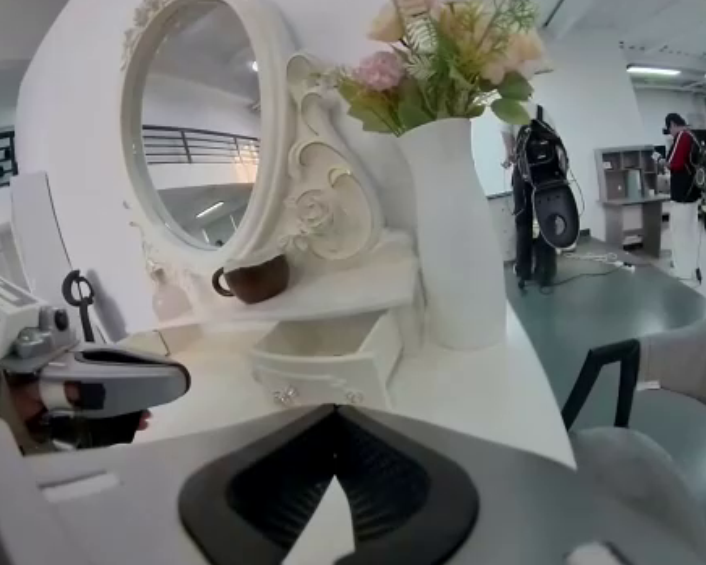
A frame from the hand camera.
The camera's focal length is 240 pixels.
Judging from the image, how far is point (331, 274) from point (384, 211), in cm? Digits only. 12.6
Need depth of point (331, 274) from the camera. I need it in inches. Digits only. 14.9
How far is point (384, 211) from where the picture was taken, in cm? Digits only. 35.5
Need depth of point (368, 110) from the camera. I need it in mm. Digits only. 224
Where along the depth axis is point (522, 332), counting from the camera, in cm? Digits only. 25.5
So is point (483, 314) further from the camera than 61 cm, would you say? no
